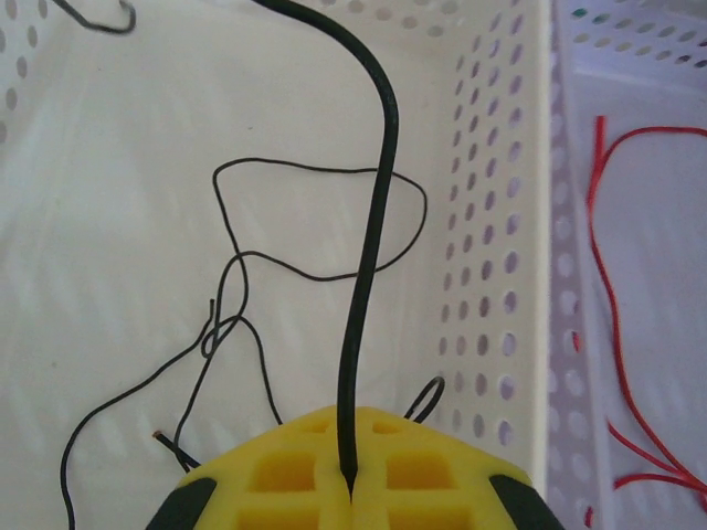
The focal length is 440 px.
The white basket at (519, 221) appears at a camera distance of 157 mm.
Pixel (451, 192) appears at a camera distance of 215 mm.
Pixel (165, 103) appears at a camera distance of 206 mm.
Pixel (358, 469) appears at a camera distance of 66 mm.
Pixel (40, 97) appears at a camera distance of 186 mm.
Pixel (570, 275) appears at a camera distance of 154 mm.
